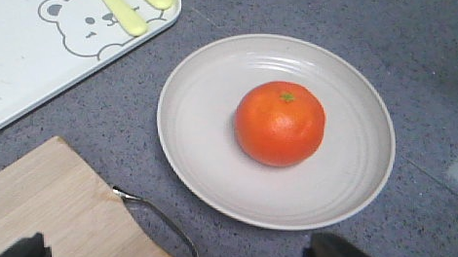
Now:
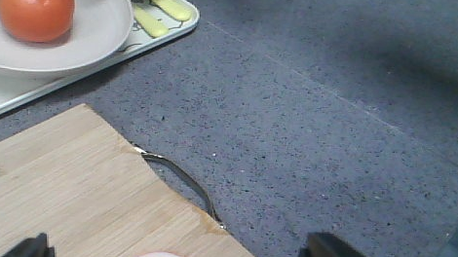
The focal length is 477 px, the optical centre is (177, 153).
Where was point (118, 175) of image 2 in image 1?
[98, 230]
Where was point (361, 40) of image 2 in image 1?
[359, 28]
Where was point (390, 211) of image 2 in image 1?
[382, 252]
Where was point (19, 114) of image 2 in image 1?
out of view
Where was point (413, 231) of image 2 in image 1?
out of view
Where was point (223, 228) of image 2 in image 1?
out of view
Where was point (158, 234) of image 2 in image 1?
out of view
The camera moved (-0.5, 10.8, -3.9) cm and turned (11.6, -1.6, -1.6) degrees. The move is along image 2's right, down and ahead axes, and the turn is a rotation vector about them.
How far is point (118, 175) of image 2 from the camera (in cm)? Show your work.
Match in image 1: (98, 230)
Lens distortion: small
With the camera's turn undone = (98, 230) rotated by (-11.6, 1.6, 1.6) degrees = (104, 331)
Shift in y = 331 − 175 = 156 px
Pixels from centre = 331 − 153 = 178 px
Depth = (focal length × move down − pixels from centre × move ahead) ÷ shift = (477 × 10.8 − 178 × (-3.9)) ÷ 156 = (5151.6 − (-694.2)) ÷ 156 = 5845.8 ÷ 156 = 37.5 cm
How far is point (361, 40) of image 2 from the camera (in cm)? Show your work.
Match in image 1: (359, 28)
Lens distortion: small
With the camera's turn undone = (359, 28) rotated by (-11.6, 1.6, 1.6) degrees = (371, 132)
Shift in y = 132 − 40 = 92 px
Pixels from centre = 132 − 153 = -21 px
Depth = (focal length × move down − pixels from centre × move ahead) ÷ shift = (477 × 10.8 − (-21) × (-3.9)) ÷ 92 = (5151.6 − 81.9) ÷ 92 = 5069.7 ÷ 92 = 55.1 cm
